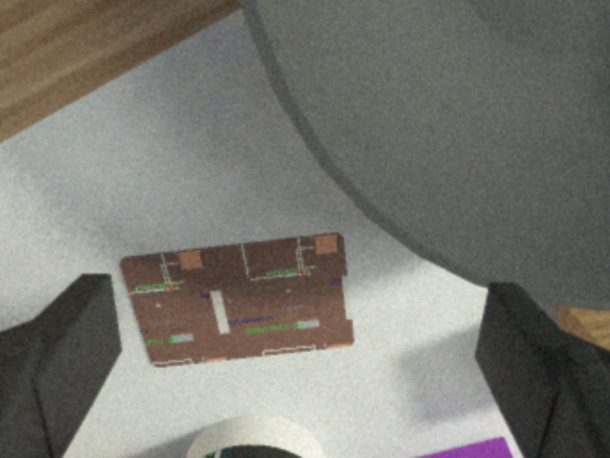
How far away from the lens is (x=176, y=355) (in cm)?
20.2

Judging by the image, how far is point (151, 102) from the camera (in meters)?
0.15

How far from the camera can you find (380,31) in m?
0.13

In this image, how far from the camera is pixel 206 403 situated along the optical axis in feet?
0.71

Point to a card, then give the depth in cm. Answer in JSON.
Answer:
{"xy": [242, 299], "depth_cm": 18.9}

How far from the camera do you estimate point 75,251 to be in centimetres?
17.9

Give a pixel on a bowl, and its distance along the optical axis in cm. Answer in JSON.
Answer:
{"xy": [573, 7], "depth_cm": 13.6}

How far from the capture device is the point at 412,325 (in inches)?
7.77

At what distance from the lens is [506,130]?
145mm

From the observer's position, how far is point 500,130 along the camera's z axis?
0.14 m
